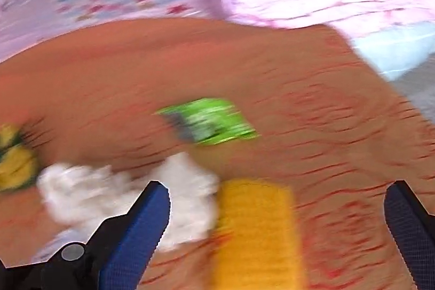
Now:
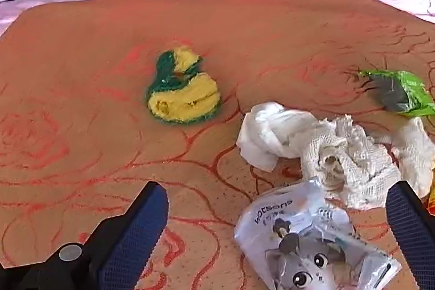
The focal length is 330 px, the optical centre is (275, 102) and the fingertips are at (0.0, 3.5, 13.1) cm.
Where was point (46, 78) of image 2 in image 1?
out of view
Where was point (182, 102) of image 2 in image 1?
[8, 173]
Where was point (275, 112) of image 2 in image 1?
[55, 171]
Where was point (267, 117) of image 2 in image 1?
[51, 178]
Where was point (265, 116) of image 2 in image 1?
[46, 176]
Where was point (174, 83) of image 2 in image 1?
out of view
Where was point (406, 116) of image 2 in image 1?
[205, 146]
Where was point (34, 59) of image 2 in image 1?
out of view
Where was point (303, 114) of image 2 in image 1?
[83, 168]
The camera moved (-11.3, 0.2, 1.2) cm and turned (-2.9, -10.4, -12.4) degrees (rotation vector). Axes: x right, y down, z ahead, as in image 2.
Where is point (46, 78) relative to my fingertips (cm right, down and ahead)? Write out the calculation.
In image 1: out of view, so can't triangulate
Depth ≈ 23.0 cm
Right of the camera ≈ -19.4 cm
Down from the camera ≈ -2.0 cm
Offset = (right, down, depth) - fingertips = (-19.4, -2.0, 23.0) - (0.0, 3.5, 13.1) = (-19.4, -5.5, 9.9) cm
Between the fingers? no
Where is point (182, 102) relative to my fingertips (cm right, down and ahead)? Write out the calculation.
In image 1: (8, 173)
Lens distortion: too large to triangulate
Depth ≈ 20.6 cm
Right of the camera ≈ -6.0 cm
Down from the camera ≈ 0.0 cm
Offset = (right, down, depth) - fingertips = (-6.0, 0.0, 20.6) - (0.0, 3.5, 13.1) = (-6.0, -3.5, 7.5) cm
Between the fingers? no
